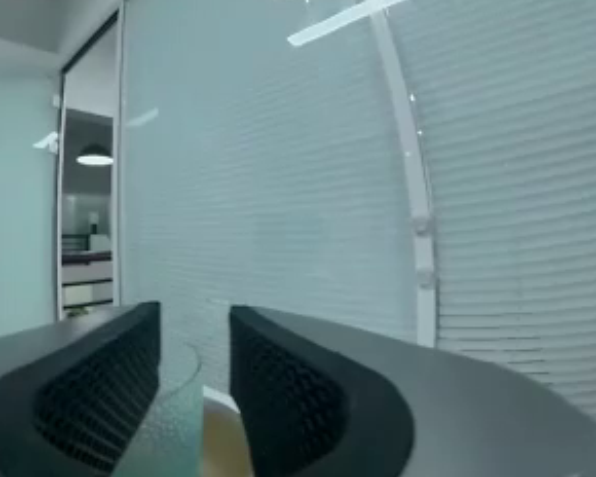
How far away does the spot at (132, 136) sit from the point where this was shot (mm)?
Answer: 1037
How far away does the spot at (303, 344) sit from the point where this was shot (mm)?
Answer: 92
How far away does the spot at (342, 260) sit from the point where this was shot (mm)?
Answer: 708
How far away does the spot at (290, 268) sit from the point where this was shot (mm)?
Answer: 769
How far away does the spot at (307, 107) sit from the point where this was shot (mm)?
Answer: 705
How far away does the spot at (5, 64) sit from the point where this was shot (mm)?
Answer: 1133
